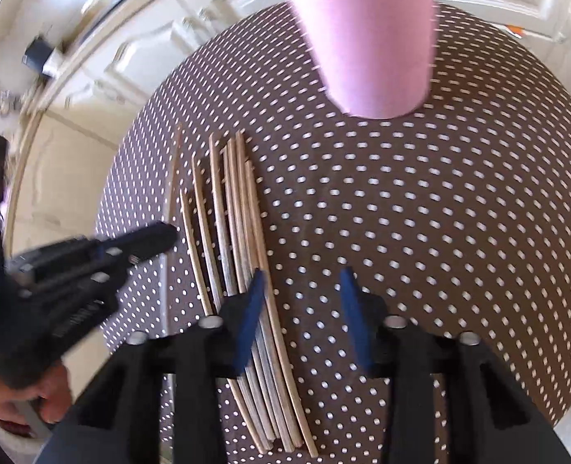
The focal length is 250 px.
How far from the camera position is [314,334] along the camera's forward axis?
0.16 meters

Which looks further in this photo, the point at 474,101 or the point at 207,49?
the point at 207,49

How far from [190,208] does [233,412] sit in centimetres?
18.1

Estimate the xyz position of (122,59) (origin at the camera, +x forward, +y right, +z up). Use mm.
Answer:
(445, -442, 431)

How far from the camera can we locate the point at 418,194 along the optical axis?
0.477 feet

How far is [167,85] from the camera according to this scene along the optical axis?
25.8 centimetres

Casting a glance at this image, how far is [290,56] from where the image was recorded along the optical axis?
0.20 meters

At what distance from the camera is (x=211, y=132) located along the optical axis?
0.21m

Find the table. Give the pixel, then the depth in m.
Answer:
(445, 224), 0.137 m

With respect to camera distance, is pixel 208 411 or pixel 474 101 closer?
pixel 208 411

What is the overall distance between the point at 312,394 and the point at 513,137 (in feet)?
0.78

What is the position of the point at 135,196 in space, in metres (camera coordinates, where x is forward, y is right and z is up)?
(0.245, -0.167, 0.035)

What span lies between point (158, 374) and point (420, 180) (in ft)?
0.57

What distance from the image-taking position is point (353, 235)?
158mm

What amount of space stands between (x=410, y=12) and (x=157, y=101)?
298mm

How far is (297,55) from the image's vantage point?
0.19m

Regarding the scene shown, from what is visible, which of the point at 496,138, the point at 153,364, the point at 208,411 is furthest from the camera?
the point at 496,138

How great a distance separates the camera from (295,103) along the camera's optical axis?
0.612 ft
